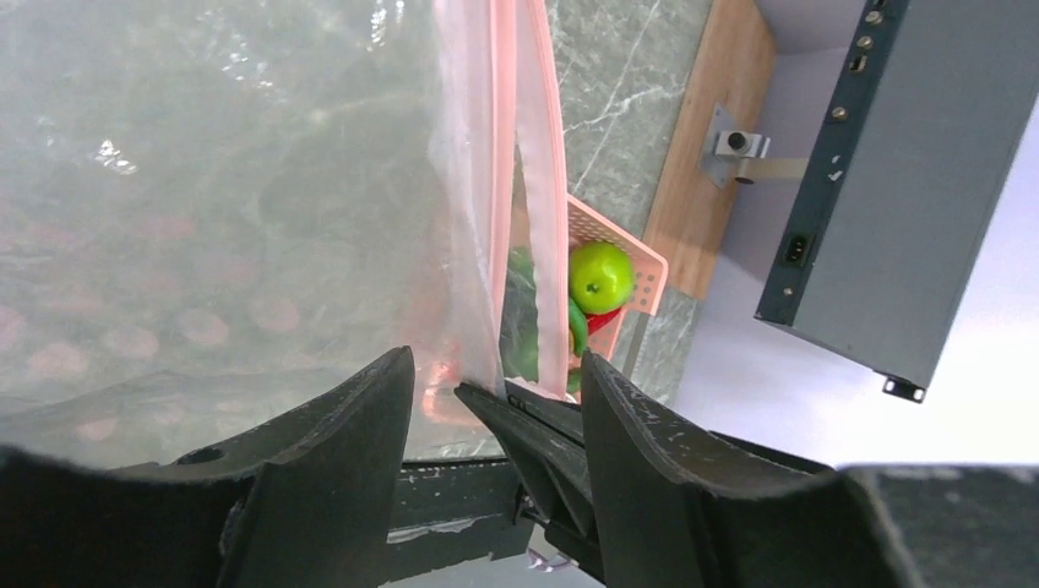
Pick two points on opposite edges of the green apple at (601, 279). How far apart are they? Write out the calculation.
Actual size ≈ 7.5 cm
Opposite edges: (601, 243), (601, 314)
Size in the image = 314 − 243 = 71 px
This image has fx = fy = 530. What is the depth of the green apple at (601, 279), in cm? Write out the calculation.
Depth = focal length × actual size ÷ size in the image = 530 × 7.5 ÷ 71 = 56.0 cm
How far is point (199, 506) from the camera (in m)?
0.049
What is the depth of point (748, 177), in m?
0.747
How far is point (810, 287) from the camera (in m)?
0.468
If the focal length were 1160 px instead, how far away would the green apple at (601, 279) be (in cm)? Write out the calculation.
Depth = focal length × actual size ÷ size in the image = 1160 × 7.5 ÷ 71 = 122.5 cm
